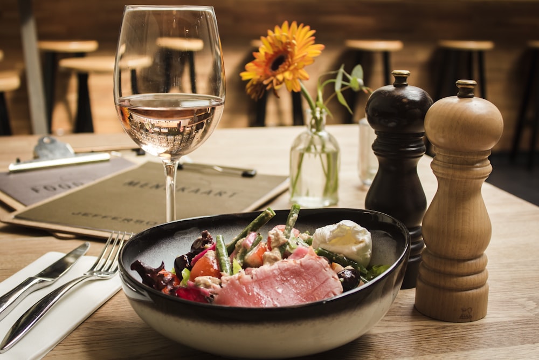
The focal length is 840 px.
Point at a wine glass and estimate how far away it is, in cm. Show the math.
Position in the image: (168, 83)
Edges: (168, 7), (170, 221)
Size in the image = sqrt((170 - 168)**2 + (221 - 7)**2) = 214 px
Actual size ~ 16.8 cm
Depth = focal length * actual size / size in the image = 840 * 16.8 / 214 = 65.9 cm
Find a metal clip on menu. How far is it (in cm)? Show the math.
Position in the image: (56, 156)
Edges: (9, 164), (110, 154)
Size in the image = sqrt((110 - 9)**2 + (164 - 154)**2) = 101 px
Actual size ~ 12.8 cm
Depth = focal length * actual size / size in the image = 840 * 12.8 / 101 = 106.5 cm
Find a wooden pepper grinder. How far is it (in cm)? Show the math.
Position in the image: (457, 208)
Edges: (451, 321), (467, 80)
Size in the image = sqrt((467 - 451)**2 + (321 - 80)**2) = 242 px
Actual size ~ 17.5 cm
Depth = focal length * actual size / size in the image = 840 * 17.5 / 242 = 60.7 cm
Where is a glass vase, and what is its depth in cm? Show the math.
Position in the image: (315, 165)
Edges: (312, 207), (317, 109)
Size in the image = sqrt((317 - 312)**2 + (207 - 109)**2) = 98 px
Actual size ~ 10.5 cm
Depth = focal length * actual size / size in the image = 840 * 10.5 / 98 = 90.0 cm
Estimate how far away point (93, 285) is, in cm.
66.5
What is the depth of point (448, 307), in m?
0.613
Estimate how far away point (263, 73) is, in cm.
83.0
